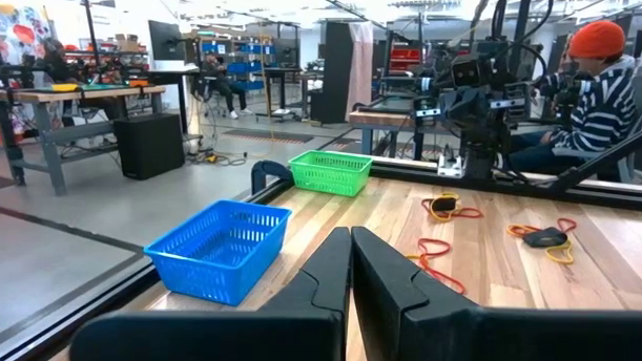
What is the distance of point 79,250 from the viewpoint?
206.0cm

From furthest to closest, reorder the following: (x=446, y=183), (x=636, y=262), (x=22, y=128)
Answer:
(x=22, y=128), (x=446, y=183), (x=636, y=262)

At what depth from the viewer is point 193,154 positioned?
396.0 centimetres

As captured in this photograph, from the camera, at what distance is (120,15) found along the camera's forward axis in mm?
3907

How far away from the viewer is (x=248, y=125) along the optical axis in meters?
5.555

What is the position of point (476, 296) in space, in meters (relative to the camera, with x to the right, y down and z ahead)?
(0.174, 0.130, 0.377)

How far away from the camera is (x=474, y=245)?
48.9 centimetres

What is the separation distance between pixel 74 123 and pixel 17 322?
2404mm

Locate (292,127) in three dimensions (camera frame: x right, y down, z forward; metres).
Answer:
(-0.456, -0.850, 5.480)

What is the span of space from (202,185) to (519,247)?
9.883 feet

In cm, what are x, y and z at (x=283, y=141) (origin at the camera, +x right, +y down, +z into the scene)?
(-52.7, -54.8, 475.6)

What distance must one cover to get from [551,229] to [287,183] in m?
0.462

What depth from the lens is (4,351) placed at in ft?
0.907

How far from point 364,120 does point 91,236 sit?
190.9 cm

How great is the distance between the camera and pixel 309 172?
0.675 m

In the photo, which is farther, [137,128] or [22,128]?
[22,128]

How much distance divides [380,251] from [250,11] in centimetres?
517.9

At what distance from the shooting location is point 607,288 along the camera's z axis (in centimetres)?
39.5

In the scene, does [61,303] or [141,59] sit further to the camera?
[141,59]

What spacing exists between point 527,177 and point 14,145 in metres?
3.910

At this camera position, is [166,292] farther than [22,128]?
No

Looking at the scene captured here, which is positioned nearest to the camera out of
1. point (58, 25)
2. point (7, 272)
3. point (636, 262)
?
point (636, 262)

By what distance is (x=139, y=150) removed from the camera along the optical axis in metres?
3.161
